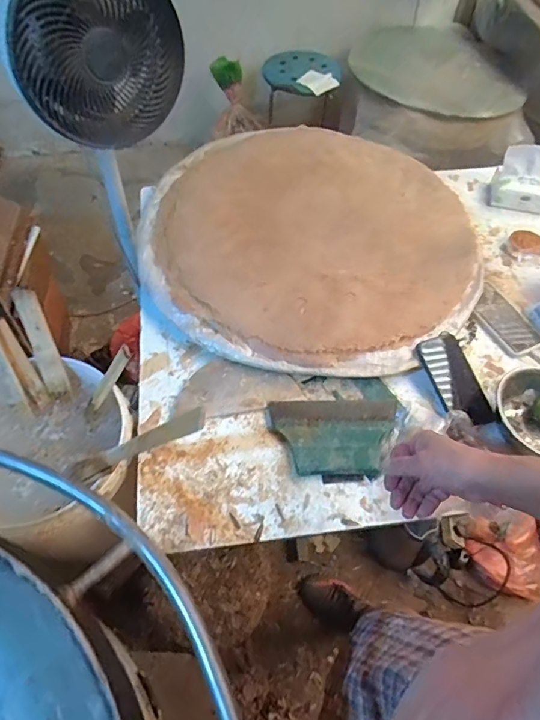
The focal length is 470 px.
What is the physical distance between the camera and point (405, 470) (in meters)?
0.51

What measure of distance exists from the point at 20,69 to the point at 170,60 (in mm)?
274

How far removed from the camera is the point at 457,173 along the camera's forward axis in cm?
112.0

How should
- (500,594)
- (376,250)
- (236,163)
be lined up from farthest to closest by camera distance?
(500,594), (236,163), (376,250)

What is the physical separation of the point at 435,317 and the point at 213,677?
64.3 cm

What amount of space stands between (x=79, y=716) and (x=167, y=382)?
1.556ft

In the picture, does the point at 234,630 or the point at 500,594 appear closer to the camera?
the point at 234,630

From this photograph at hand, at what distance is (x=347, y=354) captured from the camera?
78.0 cm

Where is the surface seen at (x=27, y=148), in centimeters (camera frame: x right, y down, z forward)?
(-112.7, -98.4, 218.0)

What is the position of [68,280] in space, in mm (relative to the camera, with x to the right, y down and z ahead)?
(-788, -311, 1833)

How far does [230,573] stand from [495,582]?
0.71m

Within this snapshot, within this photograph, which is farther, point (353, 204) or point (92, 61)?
point (353, 204)

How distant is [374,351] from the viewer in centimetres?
79.0

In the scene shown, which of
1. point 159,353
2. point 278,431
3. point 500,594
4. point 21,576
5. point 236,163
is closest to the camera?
point 21,576

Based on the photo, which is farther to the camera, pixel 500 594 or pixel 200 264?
pixel 500 594

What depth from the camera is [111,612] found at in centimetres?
105.4

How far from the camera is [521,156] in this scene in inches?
39.84

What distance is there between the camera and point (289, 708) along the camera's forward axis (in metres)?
1.08

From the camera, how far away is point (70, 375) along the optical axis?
794 mm

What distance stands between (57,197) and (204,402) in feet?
5.51

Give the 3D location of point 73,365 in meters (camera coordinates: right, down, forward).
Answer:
(-0.332, 0.010, 0.792)

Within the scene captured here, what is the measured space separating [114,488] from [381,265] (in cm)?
60.1

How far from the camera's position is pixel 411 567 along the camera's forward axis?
1254 millimetres
